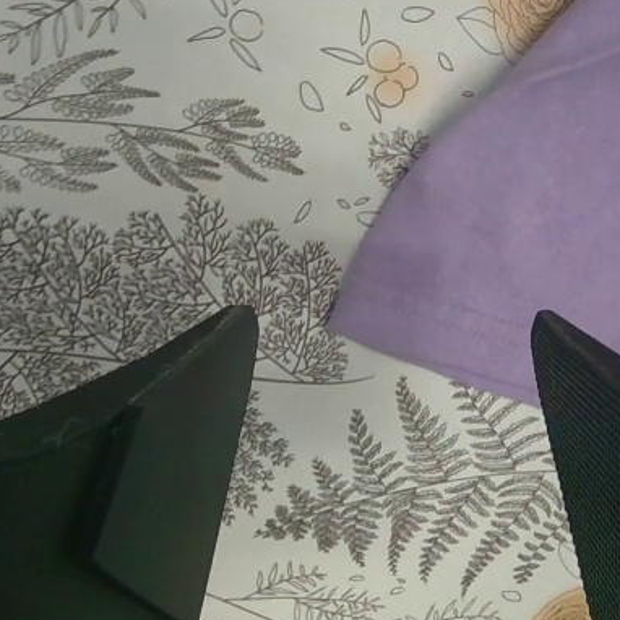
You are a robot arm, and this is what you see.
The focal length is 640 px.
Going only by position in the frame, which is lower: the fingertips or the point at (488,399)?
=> The point at (488,399)
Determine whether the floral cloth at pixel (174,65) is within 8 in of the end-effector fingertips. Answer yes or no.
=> Yes
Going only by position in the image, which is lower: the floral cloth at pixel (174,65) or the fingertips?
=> The fingertips
